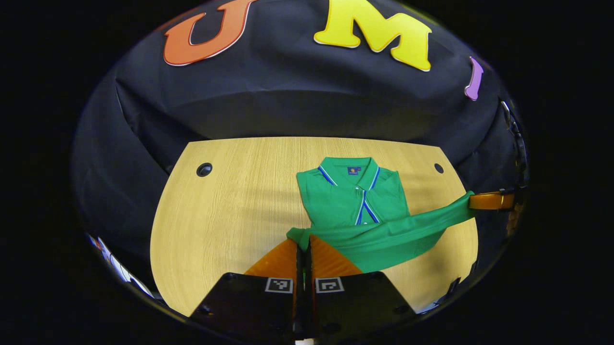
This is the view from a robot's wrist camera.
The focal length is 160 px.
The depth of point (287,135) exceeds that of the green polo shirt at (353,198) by 10.8 centimeters.
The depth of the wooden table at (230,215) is 31.2 centimeters.
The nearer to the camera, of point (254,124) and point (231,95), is point (231,95).
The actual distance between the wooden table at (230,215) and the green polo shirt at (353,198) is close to 29.0 centimeters.
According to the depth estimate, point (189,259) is 23.0 centimeters from the camera.
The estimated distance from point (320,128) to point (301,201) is 24.5 centimeters.
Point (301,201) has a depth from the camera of 34.4 centimeters.
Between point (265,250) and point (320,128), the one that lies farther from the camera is point (320,128).
